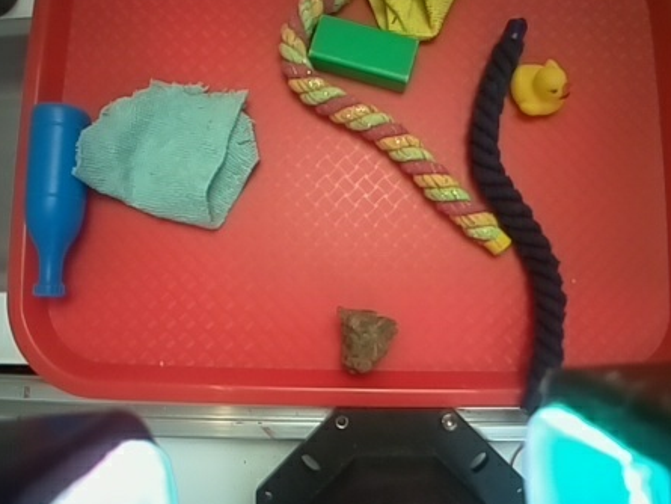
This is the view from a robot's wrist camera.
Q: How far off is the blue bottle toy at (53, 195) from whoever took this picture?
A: 26.5 cm
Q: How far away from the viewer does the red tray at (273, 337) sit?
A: 28.2 cm
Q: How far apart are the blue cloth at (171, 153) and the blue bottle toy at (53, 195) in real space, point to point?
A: 6.6 cm
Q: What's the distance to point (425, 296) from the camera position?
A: 28.4 cm
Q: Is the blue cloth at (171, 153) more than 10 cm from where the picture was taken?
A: yep
